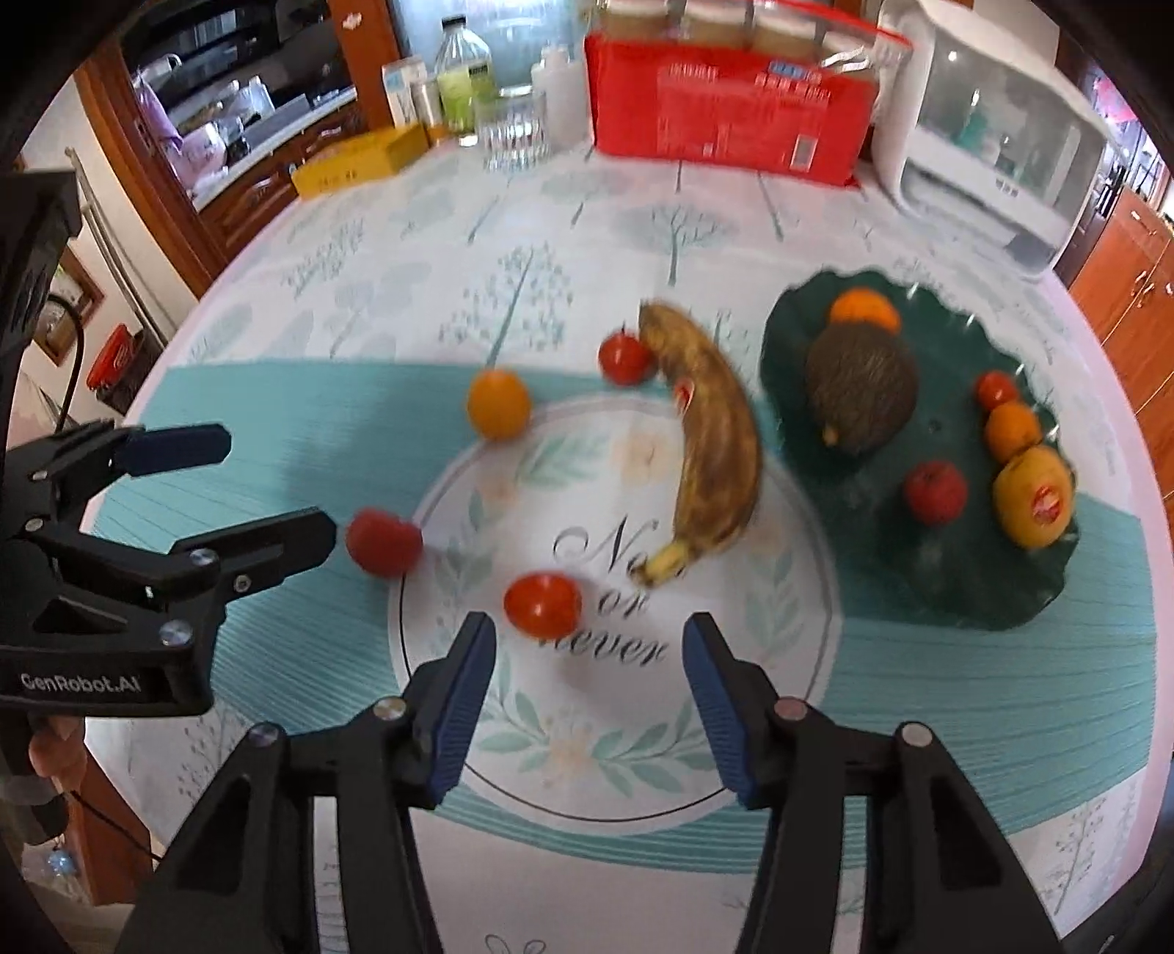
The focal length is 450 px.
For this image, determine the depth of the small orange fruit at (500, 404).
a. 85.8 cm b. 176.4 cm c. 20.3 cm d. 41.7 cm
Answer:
c
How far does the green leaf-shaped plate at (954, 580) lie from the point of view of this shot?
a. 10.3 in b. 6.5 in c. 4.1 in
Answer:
b
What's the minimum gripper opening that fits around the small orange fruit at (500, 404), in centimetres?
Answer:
3.2 cm.
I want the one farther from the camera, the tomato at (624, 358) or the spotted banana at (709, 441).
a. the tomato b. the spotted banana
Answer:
a
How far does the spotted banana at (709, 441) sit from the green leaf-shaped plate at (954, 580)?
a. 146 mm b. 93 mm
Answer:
a
